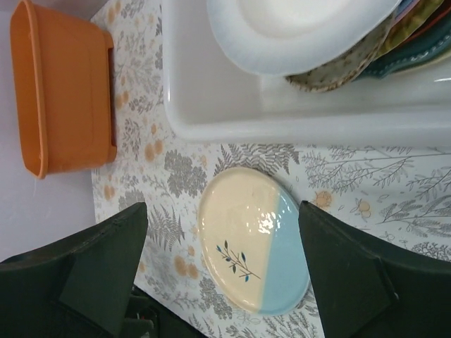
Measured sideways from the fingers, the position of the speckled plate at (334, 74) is 8.3 cm to the right.
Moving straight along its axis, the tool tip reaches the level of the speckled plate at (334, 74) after 10.9 cm.
